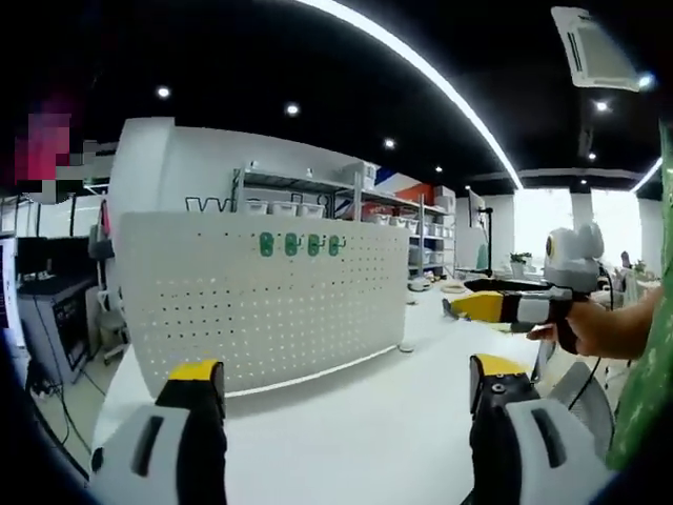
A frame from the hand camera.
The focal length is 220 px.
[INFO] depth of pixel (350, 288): 53.2cm
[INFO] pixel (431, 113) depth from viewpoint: 252.2cm
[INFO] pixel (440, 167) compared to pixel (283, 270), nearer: Pixel (283, 270)
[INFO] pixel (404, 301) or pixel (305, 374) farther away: Pixel (404, 301)
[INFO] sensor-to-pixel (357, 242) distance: 53.2cm
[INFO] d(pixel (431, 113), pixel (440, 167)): 207.2cm
